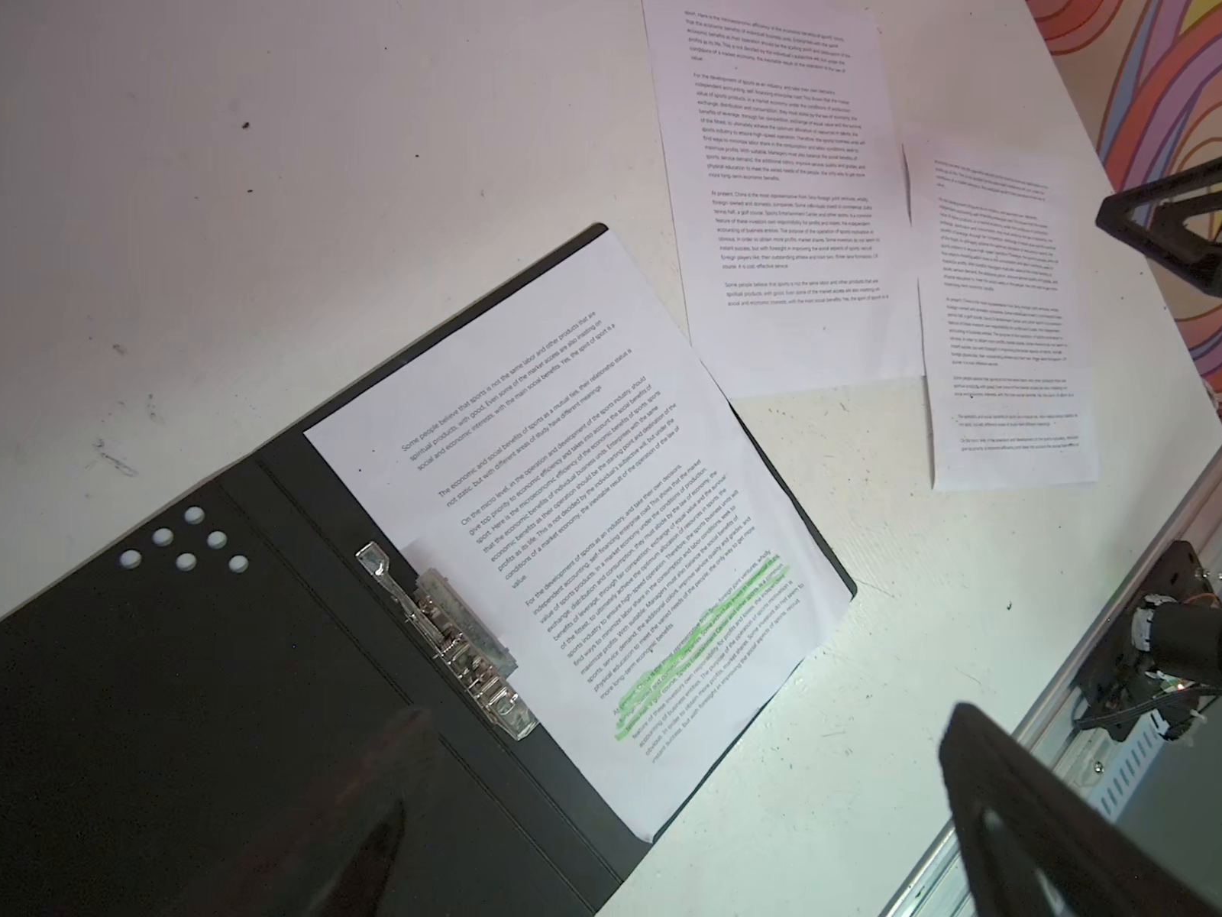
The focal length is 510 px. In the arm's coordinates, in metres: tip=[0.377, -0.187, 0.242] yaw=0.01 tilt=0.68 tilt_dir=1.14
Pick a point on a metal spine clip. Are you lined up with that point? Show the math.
Metal spine clip: pixel (465, 657)
Where the gripper would land if lowered straight down: (549, 596)
Gap right in the image ≈ -0.045 m
Gap up in the image ≈ -0.030 m
Image right, in the arm's axes = (cos(yaw), sin(yaw)) = (cos(0.01), sin(0.01)) = (1.000, 0.010)
Image up, in the arm's axes = (-sin(yaw), cos(yaw)) = (-0.010, 1.000)
Move = gap right × image right + gap up × image up = -0.045 × (1.000, 0.010) + (-0.030) × (-0.010, 1.000) = (-0.045, -0.030) m
New position = tip + move = (0.377, -0.187) + (-0.045, -0.030) = (0.332, -0.217) m
Length of the move = √((-0.045)² + (-0.030)²) = 0.054 m
Lined up (within 0.02 m)? 0.054 ≥ 0.02, so no
